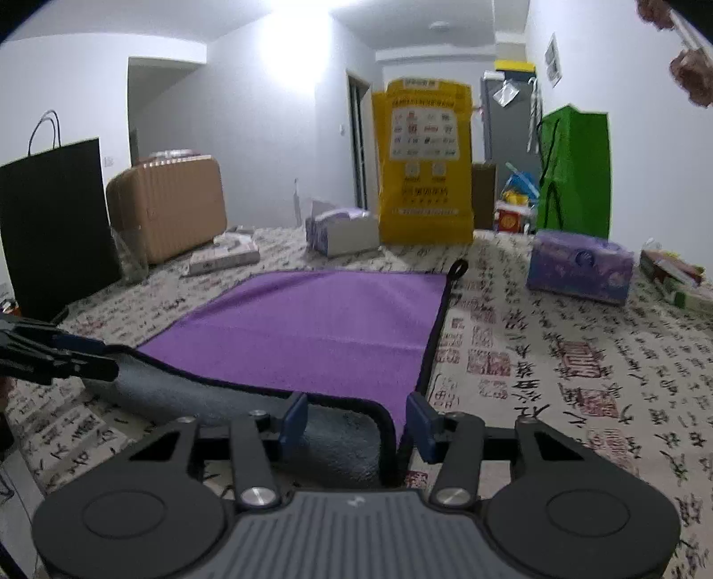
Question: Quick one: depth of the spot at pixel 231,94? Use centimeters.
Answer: I'd estimate 268.6 cm.

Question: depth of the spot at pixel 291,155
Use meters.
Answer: 2.808 m, roughly.

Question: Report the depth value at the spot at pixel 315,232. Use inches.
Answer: Looks like 22.8 in.

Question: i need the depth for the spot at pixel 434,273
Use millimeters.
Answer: About 423 mm.

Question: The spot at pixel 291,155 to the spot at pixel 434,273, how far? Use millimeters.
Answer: 2913 mm or so.

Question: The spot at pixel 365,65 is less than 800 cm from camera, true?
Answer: Yes

